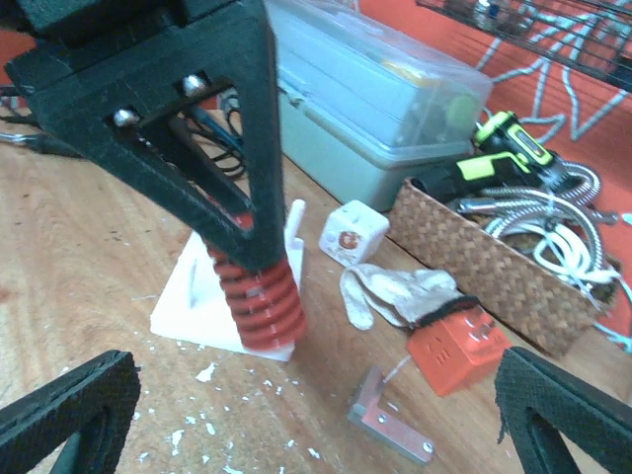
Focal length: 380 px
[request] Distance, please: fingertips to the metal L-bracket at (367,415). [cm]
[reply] 23.9 cm, roughly.
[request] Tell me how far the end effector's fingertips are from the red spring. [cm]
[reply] The red spring is 5.2 cm away.
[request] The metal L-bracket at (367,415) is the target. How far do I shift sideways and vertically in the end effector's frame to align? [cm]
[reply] It's 4.0 cm to the right and 19.2 cm down in the gripper's frame.
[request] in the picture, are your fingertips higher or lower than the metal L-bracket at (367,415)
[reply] The fingertips are higher in the picture.
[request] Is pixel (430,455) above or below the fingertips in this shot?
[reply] Pixel (430,455) appears below the fingertips in the shot.
